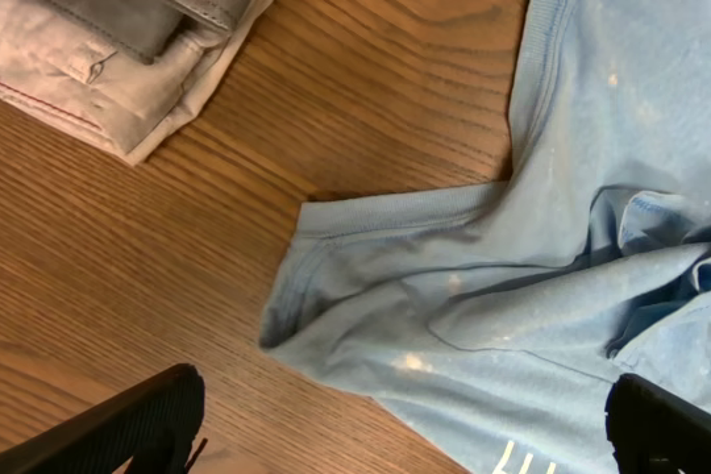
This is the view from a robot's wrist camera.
Verify: TCP axis passes within 3.9cm of the fabric @ 473,300.
a: Yes
b: No
Answer: b
